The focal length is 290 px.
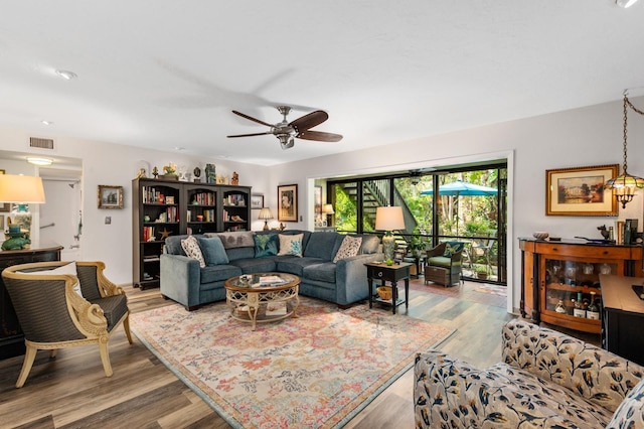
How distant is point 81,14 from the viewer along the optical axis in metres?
1.79

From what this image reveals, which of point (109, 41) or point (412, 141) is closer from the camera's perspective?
point (109, 41)

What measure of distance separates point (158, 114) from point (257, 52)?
201cm

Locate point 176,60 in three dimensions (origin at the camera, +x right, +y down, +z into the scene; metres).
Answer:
(-1.16, -1.23, 2.35)

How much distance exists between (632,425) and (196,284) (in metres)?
3.96

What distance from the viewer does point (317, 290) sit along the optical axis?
423cm

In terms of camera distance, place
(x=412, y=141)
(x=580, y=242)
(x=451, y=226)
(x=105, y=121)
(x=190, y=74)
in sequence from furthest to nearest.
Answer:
(x=451, y=226), (x=412, y=141), (x=105, y=121), (x=580, y=242), (x=190, y=74)

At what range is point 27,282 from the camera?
2154 mm

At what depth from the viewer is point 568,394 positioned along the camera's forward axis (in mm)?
1346

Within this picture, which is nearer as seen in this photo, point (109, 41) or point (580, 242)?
point (109, 41)

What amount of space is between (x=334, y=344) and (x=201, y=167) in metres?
4.85

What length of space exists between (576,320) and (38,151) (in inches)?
286

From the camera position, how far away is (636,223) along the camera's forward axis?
2.94 m

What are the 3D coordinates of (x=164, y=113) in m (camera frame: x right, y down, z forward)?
(-1.90, -1.22, 3.54)

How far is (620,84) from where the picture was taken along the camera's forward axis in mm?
2750

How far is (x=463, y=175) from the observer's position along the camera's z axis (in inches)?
237

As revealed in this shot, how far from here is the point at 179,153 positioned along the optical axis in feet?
19.1

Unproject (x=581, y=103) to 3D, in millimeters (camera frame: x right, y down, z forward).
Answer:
(2821, -1211, 3203)

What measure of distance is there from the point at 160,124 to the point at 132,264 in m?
2.76

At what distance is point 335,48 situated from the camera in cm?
218

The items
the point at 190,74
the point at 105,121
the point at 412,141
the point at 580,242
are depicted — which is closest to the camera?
the point at 190,74

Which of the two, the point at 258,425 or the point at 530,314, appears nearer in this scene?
the point at 258,425

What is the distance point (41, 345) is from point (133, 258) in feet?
10.7
